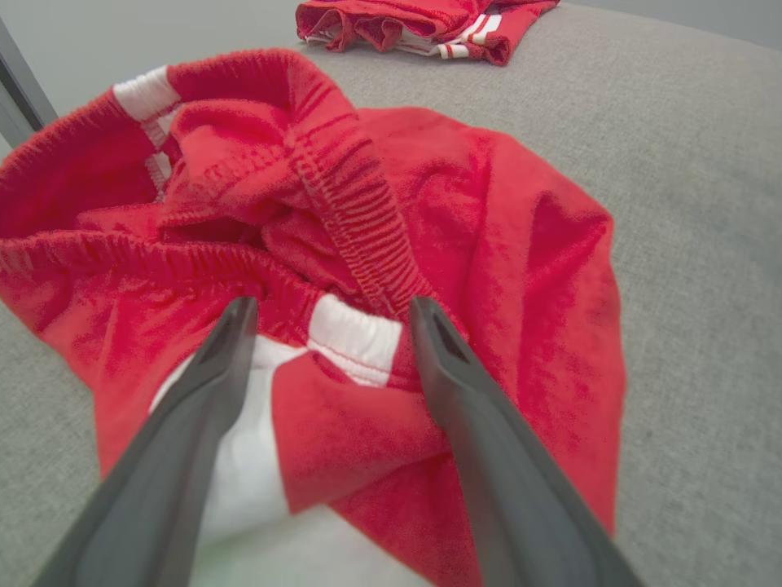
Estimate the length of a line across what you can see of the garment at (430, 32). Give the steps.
Physical span ≈ 17.7 cm
Edge pixels: (297, 32), (524, 32)
Span in pixels = 524 − 297 = 227 px
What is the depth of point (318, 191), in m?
0.098
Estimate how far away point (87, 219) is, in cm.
14.9
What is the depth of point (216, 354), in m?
0.082
